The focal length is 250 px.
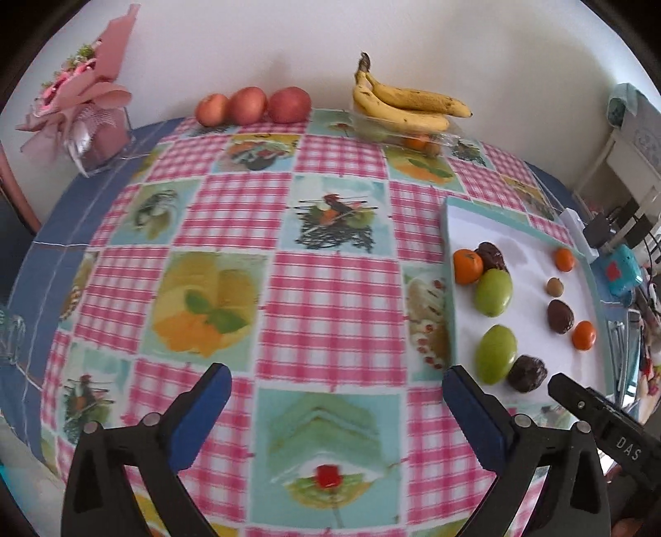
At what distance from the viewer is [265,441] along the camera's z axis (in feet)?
0.523

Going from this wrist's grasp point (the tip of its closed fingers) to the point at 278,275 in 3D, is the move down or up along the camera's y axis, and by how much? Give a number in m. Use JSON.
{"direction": "up", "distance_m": 0.049}

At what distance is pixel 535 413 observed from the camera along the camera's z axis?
0.177 meters

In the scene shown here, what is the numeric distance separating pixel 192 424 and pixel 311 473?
12.6 cm

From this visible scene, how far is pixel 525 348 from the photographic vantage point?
8.21 inches

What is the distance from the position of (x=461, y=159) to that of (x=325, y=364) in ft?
1.383

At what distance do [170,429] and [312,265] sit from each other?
19.3 cm

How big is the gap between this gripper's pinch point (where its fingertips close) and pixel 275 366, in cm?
7.9

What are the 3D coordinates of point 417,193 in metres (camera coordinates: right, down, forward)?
(0.105, -0.125, 0.296)

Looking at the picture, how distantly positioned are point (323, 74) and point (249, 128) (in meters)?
0.181

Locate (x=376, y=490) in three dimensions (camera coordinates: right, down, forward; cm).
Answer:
(3.1, 15.0, 14.6)

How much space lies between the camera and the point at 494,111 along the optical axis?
0.361 m

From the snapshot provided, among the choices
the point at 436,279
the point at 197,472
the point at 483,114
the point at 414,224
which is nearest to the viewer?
the point at 197,472

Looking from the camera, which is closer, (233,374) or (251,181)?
(233,374)

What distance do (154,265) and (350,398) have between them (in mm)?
237

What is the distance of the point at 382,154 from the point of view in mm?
335

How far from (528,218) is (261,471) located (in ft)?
1.525

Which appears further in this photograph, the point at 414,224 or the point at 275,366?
the point at 414,224

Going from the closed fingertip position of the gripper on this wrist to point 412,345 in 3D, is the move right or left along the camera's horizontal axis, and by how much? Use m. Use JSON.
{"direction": "right", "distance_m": 0.066}

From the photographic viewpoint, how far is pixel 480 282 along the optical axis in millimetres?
212

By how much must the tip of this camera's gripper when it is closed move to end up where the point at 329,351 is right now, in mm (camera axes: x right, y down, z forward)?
(-4, 14, 70)

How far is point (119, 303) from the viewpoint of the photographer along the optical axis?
196 millimetres

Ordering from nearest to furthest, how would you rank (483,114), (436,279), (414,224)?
1. (436,279)
2. (414,224)
3. (483,114)

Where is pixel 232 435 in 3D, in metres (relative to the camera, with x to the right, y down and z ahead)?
(-0.077, 0.109, 0.158)

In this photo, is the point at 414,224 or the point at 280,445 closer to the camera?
the point at 280,445

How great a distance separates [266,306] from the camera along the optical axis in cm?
21.4

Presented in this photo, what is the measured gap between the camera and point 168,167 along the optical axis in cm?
29.8
